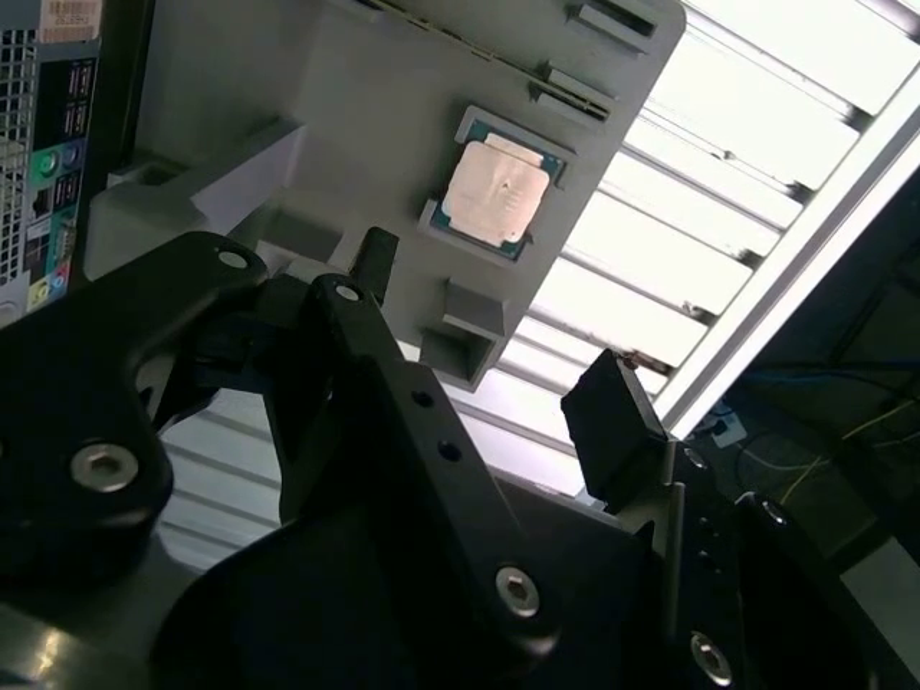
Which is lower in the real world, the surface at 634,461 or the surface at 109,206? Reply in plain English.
Of the surface at 634,461 and the surface at 109,206, the surface at 109,206 is lower.
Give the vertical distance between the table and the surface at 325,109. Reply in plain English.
The surface at 325,109 is 0 inches above the table.
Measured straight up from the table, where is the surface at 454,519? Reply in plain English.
The surface at 454,519 is 10 inches above the table.
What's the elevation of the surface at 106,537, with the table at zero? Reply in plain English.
The surface at 106,537 is 10 inches above the table.
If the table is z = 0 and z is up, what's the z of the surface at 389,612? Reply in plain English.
Measured up from the table, the surface at 389,612 is at 10 inches.
